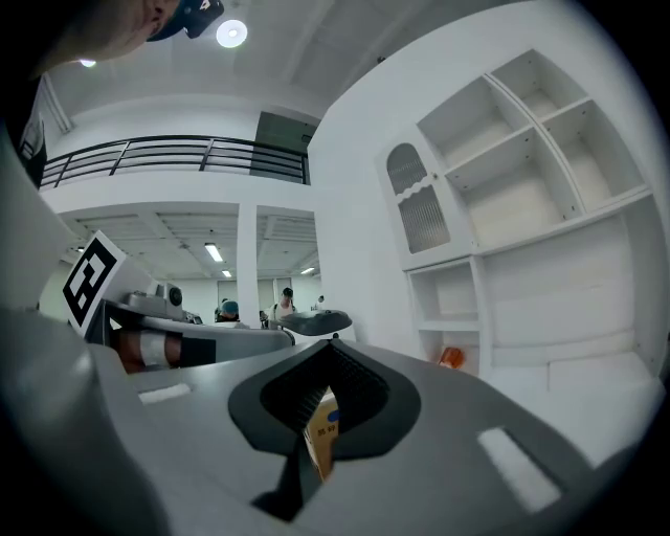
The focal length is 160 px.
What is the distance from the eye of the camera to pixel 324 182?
1.81 m

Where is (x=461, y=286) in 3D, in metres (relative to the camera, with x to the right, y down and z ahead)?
(0.608, 0.103, 0.636)

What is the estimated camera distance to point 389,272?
1.01 metres

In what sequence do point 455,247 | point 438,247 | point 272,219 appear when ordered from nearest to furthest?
point 455,247 < point 438,247 < point 272,219

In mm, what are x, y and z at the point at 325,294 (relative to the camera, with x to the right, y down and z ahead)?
(-105, 346, 1812)

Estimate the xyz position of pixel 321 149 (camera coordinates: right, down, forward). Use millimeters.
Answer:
(-165, -1574, 1871)

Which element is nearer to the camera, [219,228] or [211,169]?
[211,169]

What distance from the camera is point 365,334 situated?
1202 mm

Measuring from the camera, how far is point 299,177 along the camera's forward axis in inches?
90.49

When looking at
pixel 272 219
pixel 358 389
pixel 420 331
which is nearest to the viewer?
pixel 358 389

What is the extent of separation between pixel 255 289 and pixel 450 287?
1.64m

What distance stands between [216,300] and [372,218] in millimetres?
5982

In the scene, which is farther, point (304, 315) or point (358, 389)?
point (304, 315)

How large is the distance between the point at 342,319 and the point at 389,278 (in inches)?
17.48

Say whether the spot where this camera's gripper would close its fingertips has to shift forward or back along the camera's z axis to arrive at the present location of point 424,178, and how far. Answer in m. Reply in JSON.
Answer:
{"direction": "forward", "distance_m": 0.432}

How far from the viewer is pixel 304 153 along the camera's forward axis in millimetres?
2405

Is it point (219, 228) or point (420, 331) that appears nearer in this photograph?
point (420, 331)

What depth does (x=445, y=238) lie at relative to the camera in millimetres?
495

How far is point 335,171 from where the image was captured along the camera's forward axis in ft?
5.18

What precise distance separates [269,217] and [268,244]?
1.23 m

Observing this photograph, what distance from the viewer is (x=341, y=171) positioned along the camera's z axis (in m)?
1.48

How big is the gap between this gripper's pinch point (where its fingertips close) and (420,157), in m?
0.76

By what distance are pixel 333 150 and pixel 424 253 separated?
1.71m

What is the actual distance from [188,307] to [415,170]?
6736 mm

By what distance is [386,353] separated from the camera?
0.09m

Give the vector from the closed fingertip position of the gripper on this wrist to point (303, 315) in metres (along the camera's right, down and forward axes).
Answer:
(-0.220, 0.320, 1.014)

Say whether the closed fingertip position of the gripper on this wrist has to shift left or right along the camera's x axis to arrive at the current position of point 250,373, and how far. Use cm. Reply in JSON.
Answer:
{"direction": "left", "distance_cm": 3.4}
